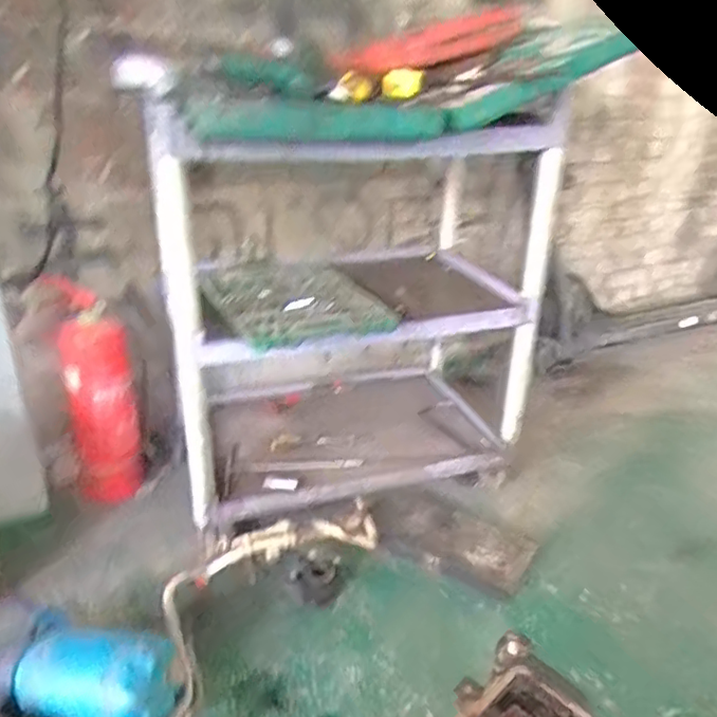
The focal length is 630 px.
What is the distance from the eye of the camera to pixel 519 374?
1.26 meters

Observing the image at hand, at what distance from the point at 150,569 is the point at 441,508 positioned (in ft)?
1.92

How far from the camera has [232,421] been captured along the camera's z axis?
4.706 ft

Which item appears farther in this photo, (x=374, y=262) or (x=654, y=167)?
(x=654, y=167)

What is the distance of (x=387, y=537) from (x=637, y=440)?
2.408 feet

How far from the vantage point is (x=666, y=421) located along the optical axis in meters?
1.66

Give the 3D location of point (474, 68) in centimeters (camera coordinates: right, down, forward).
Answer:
(19.6, -49.0, 106.7)

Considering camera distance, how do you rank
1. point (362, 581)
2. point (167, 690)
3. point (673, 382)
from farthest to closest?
point (673, 382) → point (362, 581) → point (167, 690)

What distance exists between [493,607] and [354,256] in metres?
0.79

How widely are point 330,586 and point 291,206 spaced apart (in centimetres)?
88.9

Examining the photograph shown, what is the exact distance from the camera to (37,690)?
90.7 cm

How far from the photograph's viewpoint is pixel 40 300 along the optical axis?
1360 mm

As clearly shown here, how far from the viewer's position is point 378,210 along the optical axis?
159.5cm

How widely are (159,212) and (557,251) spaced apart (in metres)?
1.30

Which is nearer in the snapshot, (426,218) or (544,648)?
(544,648)

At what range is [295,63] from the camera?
103.3 cm

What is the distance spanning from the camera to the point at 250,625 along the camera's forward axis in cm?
108.6

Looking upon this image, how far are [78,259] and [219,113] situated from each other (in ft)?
2.24

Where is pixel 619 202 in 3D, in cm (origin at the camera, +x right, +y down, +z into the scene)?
(82.4, -49.3, 199.6)

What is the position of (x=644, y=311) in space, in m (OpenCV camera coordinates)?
(0.947, -0.156, 2.091)

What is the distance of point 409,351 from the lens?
1.70 metres

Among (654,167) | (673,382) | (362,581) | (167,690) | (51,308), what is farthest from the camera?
(654,167)

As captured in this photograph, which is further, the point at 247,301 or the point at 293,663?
the point at 247,301
